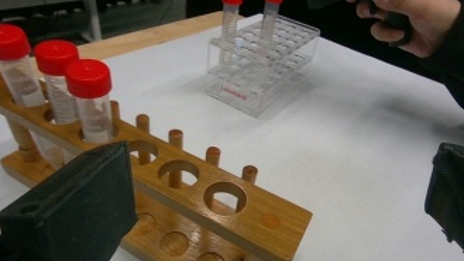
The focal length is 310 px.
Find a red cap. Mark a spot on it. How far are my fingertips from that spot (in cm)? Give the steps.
Where the fingertips would meet: pixel (277, 163), depth ≈ 11.4 cm
Red cap: pixel (88, 71), depth ≈ 15.1 cm
Forward = object depth - fingertip depth = 15.1 - 11.4 = 3.7 cm
Right of the fingertips ≈ -9.0 cm
Down from the fingertips ≈ -4.3 cm
Straight-line distance = √(forward² + right² + down²) = √(3.7² + (-9.0)² + (-4.3)²) = 10.6 cm
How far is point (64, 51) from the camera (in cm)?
16.4
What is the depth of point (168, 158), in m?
0.179
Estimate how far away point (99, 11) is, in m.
2.135
